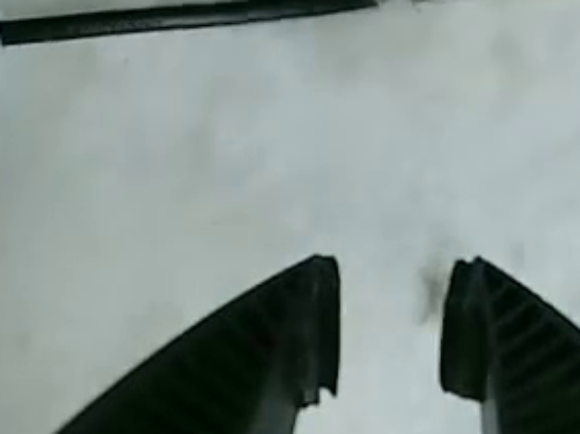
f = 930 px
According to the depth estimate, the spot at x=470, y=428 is 0.233 metres from the camera.
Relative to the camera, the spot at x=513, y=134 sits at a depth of 0.210 metres.
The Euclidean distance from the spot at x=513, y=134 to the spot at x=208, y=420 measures 0.129 metres.
